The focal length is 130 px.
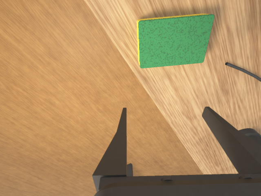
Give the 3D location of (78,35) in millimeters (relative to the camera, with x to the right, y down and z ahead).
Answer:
(-324, -389, 828)

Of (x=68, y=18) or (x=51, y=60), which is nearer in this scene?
(x=68, y=18)

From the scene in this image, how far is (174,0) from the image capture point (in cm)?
20.8

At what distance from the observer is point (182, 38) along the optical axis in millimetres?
209

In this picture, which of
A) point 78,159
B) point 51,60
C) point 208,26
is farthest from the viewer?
point 78,159

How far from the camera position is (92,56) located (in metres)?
0.908

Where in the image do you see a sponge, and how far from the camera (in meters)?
(173, 40), 0.209 meters

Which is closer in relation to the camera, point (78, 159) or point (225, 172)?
point (225, 172)

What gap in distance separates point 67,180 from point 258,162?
7.308ft

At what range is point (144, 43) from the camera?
0.210m

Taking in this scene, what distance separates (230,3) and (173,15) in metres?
0.093

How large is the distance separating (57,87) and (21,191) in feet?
6.341

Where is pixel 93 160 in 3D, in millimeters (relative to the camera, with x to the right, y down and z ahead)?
(-437, 746, 1585)

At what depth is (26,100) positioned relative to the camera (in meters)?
1.069

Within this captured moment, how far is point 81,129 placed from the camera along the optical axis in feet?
4.205

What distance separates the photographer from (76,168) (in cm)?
165.1

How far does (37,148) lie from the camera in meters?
1.396

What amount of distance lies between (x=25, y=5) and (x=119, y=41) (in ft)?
2.777
